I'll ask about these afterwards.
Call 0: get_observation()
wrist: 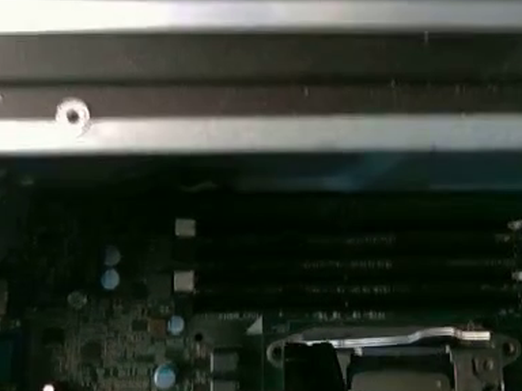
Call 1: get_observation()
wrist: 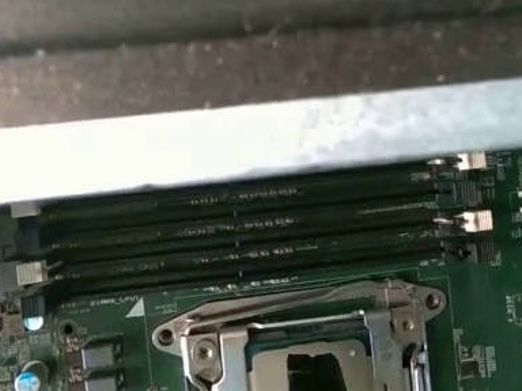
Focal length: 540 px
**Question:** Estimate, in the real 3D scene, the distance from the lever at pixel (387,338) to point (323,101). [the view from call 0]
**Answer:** 16.1 cm

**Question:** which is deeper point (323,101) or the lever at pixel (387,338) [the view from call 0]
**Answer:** the lever at pixel (387,338)

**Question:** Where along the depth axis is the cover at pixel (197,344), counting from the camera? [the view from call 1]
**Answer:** 18.1 cm

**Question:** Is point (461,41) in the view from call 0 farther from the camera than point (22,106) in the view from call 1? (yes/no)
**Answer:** yes

